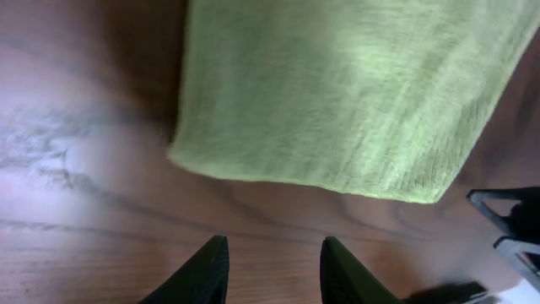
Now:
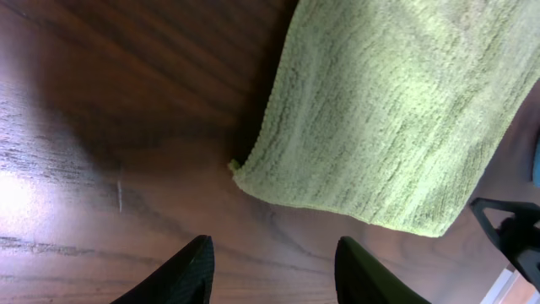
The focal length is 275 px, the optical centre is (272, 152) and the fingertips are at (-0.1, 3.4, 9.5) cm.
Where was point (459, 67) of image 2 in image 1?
[421, 24]
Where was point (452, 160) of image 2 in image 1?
[441, 122]
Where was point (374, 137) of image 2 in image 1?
[327, 107]
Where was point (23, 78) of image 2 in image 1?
out of view
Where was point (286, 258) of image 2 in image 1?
[254, 229]
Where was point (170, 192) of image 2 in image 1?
[114, 174]
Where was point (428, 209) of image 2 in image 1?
[417, 175]
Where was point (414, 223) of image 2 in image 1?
[402, 190]
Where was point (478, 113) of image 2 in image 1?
[465, 69]
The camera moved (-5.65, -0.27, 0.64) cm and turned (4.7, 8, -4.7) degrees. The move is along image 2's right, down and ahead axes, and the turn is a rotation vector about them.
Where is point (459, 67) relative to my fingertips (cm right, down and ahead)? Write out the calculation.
Same point in image 1: (421, 24)
Lens distortion: small
Corrected for the turn = (421, 24) rotated by (-4.7, -8, 4.7) degrees = (379, 67)
Disparity in x = 379 - 459 = -80 px
Pixels from centre = 379 - 272 = 107 px
Depth = (focal length * move right - pixels from centre * move ahead) / disparity = (275 * (-5.65) - 107 * 0.64) / (-80) = (-1553.75 - 68.48) / (-80) = -1622.23 / (-80) = 20.3 cm
Right of the camera: about 14.0 cm
Down from the camera: about -6.3 cm
From the fingertips = (right, down, depth) - fingertips = (14.0, -6.3, 20.3) - (-0.1, 3.4, 9.5) = (14.1, -9.7, 10.8) cm
Would the fingertips close on that exact spot? no
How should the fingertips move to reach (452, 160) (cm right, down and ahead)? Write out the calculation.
Same point in image 1: (441, 122)
Lens distortion: small
Corrected for the turn = (441, 122) rotated by (-4.7, -8, 4.7) degrees = (392, 157)
Disparity in x = 392 - 452 = -60 px
Pixels from centre = 392 - 272 = 120 px
Depth = (focal length * move right - pixels from centre * move ahead) / disparity = (275 * (-5.65) - 120 * 0.64) / (-60) = (-1553.75 - 76.8) / (-60) = -1630.55 / (-60) = 27.2 cm
Right of the camera: about 18.1 cm
Down from the camera: about 0.7 cm
From the fingertips = (right, down, depth) - fingertips = (18.1, 0.7, 27.2) - (-0.1, 3.4, 9.5) = (18.2, -2.7, 17.7) cm
Would the fingertips close on that exact spot? no
